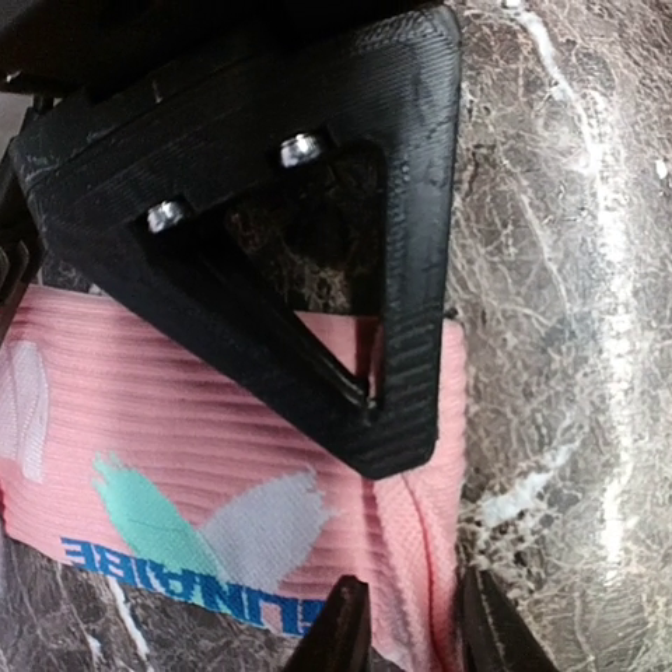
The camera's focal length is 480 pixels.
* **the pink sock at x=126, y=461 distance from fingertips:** 80 mm
